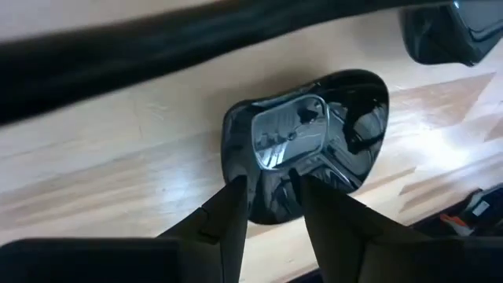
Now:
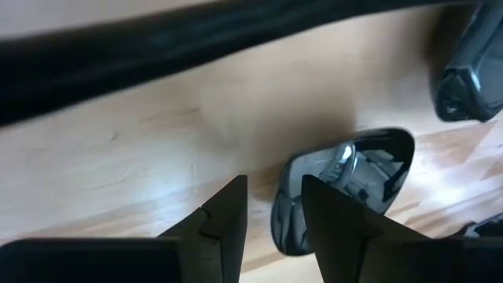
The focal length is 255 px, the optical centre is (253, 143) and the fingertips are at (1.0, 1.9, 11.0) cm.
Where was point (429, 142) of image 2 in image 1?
[417, 98]
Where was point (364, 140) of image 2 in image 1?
[329, 91]
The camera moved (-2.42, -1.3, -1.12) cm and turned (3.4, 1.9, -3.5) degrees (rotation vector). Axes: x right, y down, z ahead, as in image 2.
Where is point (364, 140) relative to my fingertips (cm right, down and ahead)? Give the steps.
Same point in image 1: (329, 91)
Lens distortion: small
With the camera's turn undone = (329, 91) rotated by (-3.4, -1.9, 3.5) degrees = (322, 111)
Shift in x = 322 - 364 = -42 px
Pixels from centre = 322 - 253 = 69 px
Depth = (focal length × move right - pixels from centre × move ahead) / shift = (255 × (-2.42) - 69 × (-1.12)) / (-42) = (-617.1 - (-77.28)) / (-42) = -539.82 / (-42) = 12.9 cm
Right of the camera = (x - centre x) × depth / focal length = (364 - 253) × 12.9 / 255 = 5.6 cm
Down from the camera = (y - centre y) × depth / focal length = (140 - 143) × 12.9 / 255 = -0.2 cm
From the fingertips = (right, down, depth) - fingertips = (5.6, -0.2, 12.9) - (1.0, 1.9, 11.0) = (4.6, -2.1, 1.9) cm
Is that point where the fingertips would close? no
